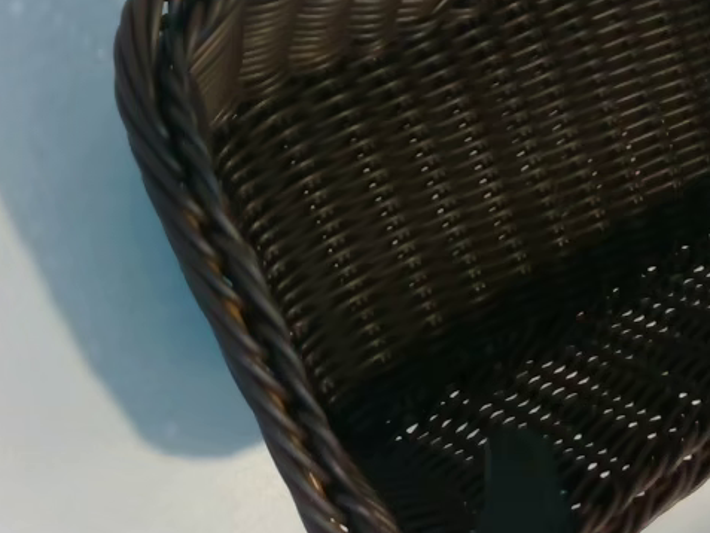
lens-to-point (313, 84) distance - 287 mm
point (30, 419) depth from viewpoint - 271 mm
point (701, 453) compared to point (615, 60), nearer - point (701, 453)
